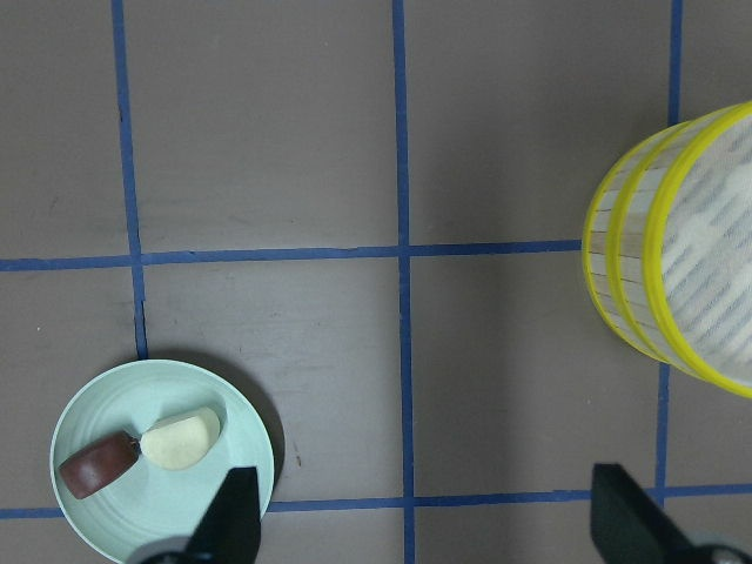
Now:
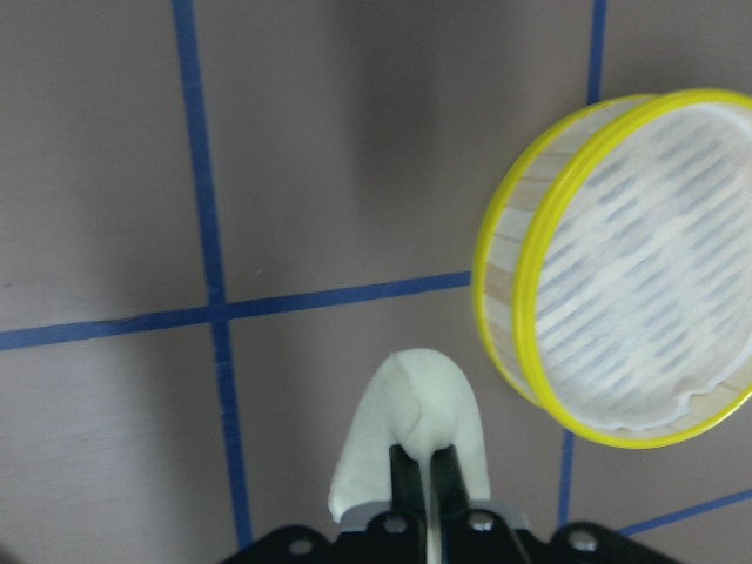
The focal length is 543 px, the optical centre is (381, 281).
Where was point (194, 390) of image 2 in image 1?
[383, 301]
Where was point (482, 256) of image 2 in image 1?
[588, 227]
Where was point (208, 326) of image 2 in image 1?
[397, 259]
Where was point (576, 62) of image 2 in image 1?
[659, 96]
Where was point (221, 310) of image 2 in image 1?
[405, 250]
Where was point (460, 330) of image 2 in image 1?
[568, 284]
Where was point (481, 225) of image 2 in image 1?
[586, 207]
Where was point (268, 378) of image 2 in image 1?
[430, 300]
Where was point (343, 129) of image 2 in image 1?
[490, 139]
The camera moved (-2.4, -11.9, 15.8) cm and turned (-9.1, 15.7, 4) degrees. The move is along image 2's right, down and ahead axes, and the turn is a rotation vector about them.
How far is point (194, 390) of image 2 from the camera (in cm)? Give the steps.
Match in image 1: (383, 301)
Lens distortion: small
With the camera's turn undone = (383, 301) rotated by (9.1, -15.7, -4) degrees = (228, 218)
Disparity in y = 218 - 390 = -172 px
Pixels from centre = 218 - 281 = -63 px
Depth = (focal length · move down - pixels from centre · move ahead) / disparity = (543 · (-11.9) - (-63) · 15.8) / (-172) = (-6461.7 - (-995.4)) / (-172) = -5466.3 / (-172) = 31.8 cm
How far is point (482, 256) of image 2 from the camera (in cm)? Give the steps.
Match in image 1: (588, 227)
Lens distortion: small
With the camera's turn undone = (588, 227) rotated by (9.1, -15.7, -4) degrees = (427, 135)
Disparity in y = 135 - 256 = -121 px
Pixels from centre = 135 - 281 = -146 px
Depth = (focal length · move down - pixels from centre · move ahead) / disparity = (543 · (-11.9) - (-146) · 15.8) / (-121) = (-6461.7 - (-2306.8)) / (-121) = -4154.9 / (-121) = 34.3 cm
